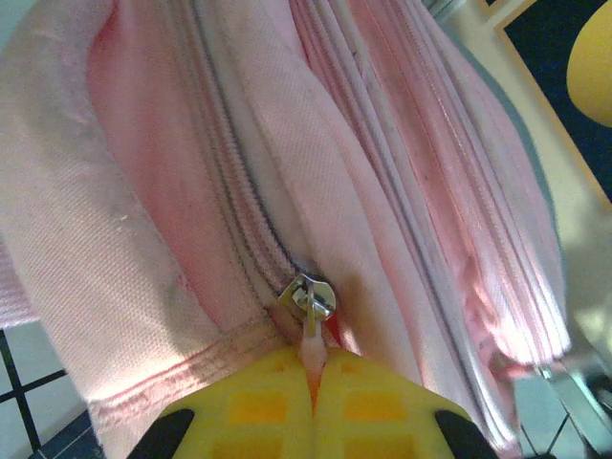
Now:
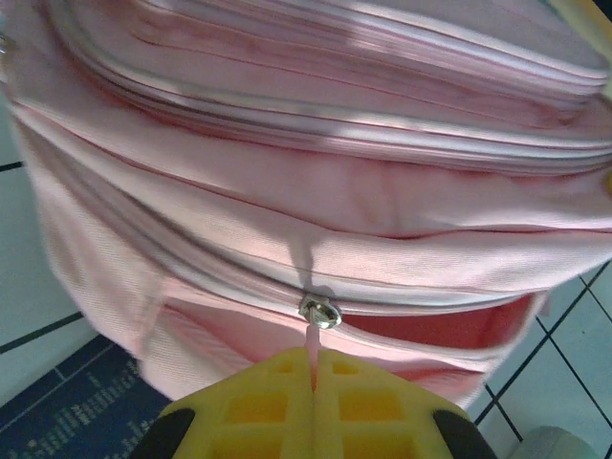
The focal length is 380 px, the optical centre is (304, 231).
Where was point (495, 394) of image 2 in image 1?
hidden
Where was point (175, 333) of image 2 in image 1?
hidden
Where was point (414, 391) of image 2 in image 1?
on the gripper
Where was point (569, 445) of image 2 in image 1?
out of view
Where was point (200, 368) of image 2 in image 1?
hidden
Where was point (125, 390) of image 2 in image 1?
hidden
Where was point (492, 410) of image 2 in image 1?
hidden
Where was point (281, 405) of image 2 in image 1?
on the gripper
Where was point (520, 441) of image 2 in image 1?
out of view
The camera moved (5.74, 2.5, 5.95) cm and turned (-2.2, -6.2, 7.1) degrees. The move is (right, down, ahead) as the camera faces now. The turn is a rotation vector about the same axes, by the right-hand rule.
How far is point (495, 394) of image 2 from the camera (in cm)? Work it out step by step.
In image 1: hidden, so can't triangulate
Estimated depth ≈ 29.7 cm
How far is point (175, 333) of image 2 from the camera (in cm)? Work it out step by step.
In image 1: hidden, so can't triangulate
Estimated depth ≈ 14.2 cm
